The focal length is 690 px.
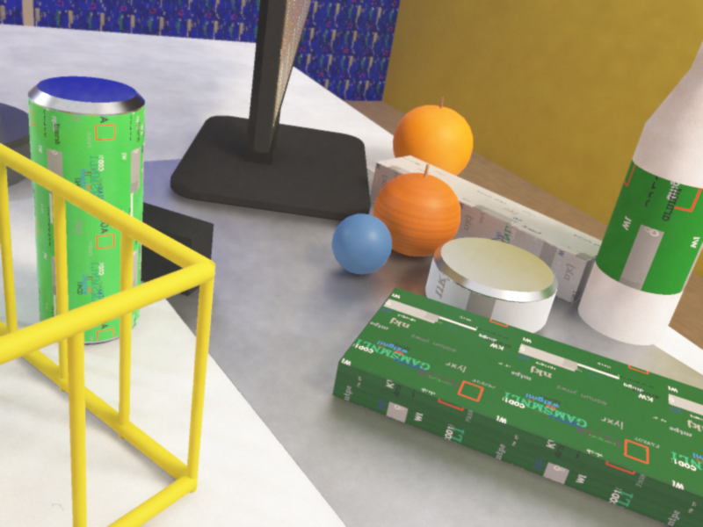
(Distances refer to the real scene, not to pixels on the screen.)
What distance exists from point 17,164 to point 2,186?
0.025m

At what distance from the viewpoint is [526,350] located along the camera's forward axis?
0.397 meters

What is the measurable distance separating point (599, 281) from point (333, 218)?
8.45 inches

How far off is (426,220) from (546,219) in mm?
113

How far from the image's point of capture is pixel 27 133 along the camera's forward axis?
54.2 cm

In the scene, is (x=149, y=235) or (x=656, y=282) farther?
(x=656, y=282)

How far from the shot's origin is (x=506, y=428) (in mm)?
337

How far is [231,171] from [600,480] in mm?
400

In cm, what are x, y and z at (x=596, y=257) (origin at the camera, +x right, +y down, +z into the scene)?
(17.2, -0.4, 48.6)

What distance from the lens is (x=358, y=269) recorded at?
18.89 inches

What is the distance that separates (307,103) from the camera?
890 millimetres

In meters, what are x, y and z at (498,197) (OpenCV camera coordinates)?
(0.123, -0.055, 0.579)

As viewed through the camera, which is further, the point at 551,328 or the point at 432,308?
the point at 551,328

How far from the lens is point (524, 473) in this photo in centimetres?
34.0

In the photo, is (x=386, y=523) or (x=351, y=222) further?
(x=351, y=222)

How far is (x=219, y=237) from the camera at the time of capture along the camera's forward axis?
20.16 inches

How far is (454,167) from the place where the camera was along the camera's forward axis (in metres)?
0.667

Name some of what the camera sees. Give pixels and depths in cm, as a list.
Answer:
- ball (361, 243): 47.0 cm
- monitor (300, 155): 67.4 cm
- can (99, 162): 32.6 cm
